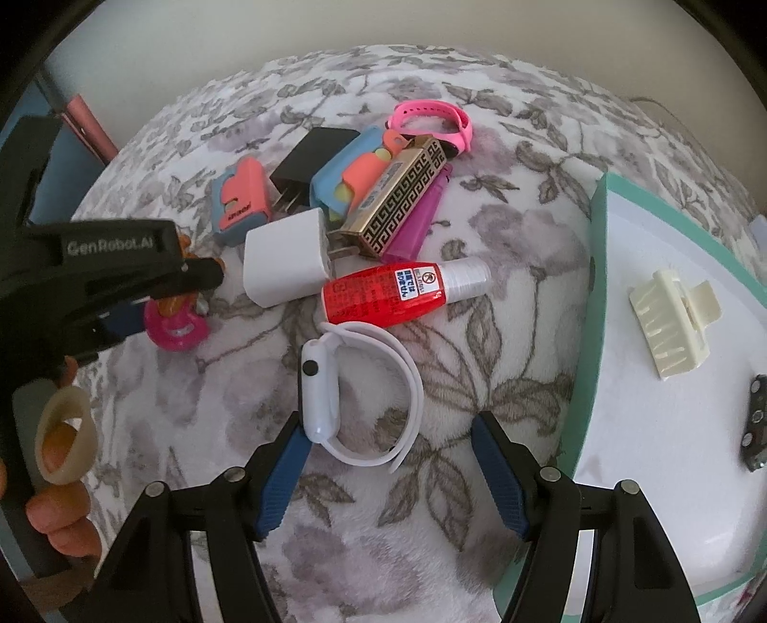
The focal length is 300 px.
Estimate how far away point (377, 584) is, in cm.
10.5
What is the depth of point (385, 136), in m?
0.151
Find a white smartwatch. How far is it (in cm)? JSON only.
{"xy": [320, 407], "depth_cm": 10.5}
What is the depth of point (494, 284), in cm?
14.2
